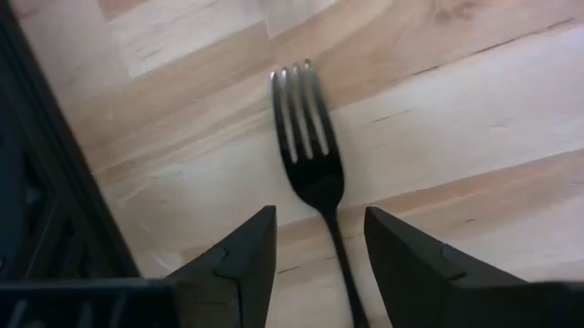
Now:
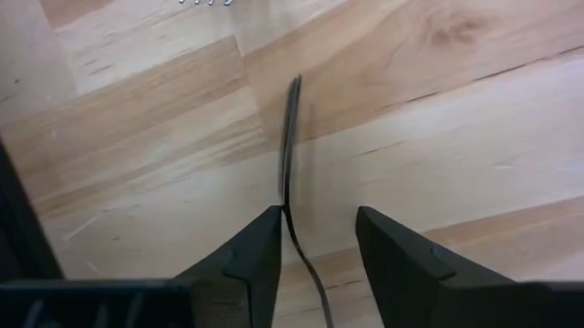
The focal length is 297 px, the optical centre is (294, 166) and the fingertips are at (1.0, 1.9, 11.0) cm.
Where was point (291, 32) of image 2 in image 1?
[313, 15]
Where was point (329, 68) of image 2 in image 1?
[345, 48]
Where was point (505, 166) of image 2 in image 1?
[498, 127]
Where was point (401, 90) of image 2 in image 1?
[407, 64]
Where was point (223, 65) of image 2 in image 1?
[254, 47]
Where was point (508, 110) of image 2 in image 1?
[502, 77]
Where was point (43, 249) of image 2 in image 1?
[104, 211]
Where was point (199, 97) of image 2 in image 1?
[234, 75]
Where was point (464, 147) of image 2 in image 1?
[461, 112]
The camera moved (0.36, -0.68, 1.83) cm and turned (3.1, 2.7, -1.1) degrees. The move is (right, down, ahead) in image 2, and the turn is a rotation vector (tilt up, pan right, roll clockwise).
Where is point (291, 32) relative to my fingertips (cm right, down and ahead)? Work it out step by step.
In image 1: (313, 15)
Lens distortion: small
With the camera's turn undone = (313, 15) rotated by (-3.1, -2.7, 1.1) degrees = (301, 35)
Parallax in x = 301 - 291 = 10 px
Pixels from centre = 301 - 294 = 7 px
Depth = (focal length × move right - pixels from centre × move ahead) / parallax = (297 × 0.36 - 7 × 1.83) / 10 = (106.92 - 12.81) / 10 = 94.11 / 10 = 9.4 cm
Right of the camera = (x - centre x) × depth / focal length = (291 - 294) × 9.4 / 297 = -0.1 cm
Down from the camera = (y - centre y) × depth / focal length = (32 - 166) × 9.4 / 297 = -4.2 cm
Offset = (right, down, depth) - fingertips = (-0.1, -4.2, 9.4) - (1.0, 1.9, 11.0) = (-1.1, -6.1, -1.6) cm
Would closing now pinch that exact spot? no
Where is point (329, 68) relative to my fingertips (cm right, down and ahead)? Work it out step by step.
In image 1: (345, 48)
Lens distortion: small
With the camera's turn undone = (345, 48) rotated by (-3.1, -2.7, 1.1) degrees = (332, 68)
Parallax in x = 332 - 329 = 3 px, too small to triangulate
Depth by eye ≈ 9.7 cm
Right of the camera = (x - centre x) × depth / focal length = (329 - 294) × 9.7 / 297 = 1.1 cm
Down from the camera = (y - centre y) × depth / focal length = (68 - 166) × 9.7 / 297 = -3.2 cm
Offset = (right, down, depth) - fingertips = (1.1, -3.2, 9.7) - (1.0, 1.9, 11.0) = (0.1, -5.1, -1.3) cm
Would closing now pinch that exact spot? no
